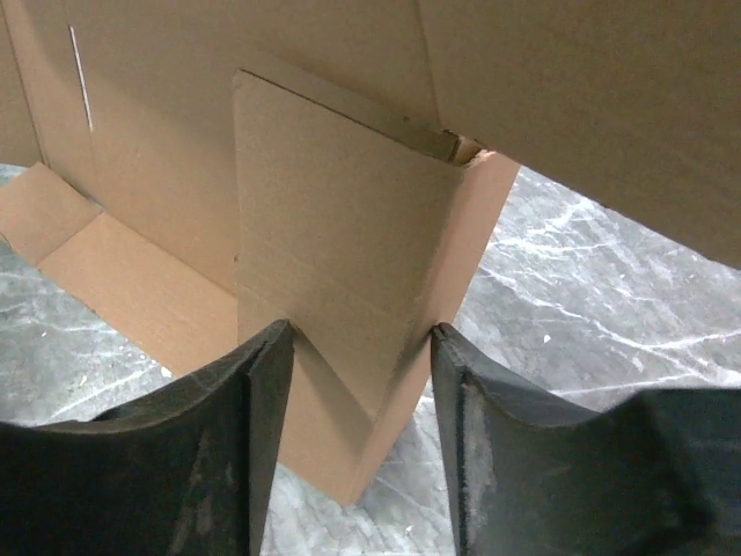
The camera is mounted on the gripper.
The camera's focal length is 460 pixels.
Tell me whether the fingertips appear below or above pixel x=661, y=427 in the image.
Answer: Above
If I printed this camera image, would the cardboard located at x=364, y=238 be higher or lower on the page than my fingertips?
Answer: Higher
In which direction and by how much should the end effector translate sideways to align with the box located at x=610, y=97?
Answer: Right: 37 millimetres
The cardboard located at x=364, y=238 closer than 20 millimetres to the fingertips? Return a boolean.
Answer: False
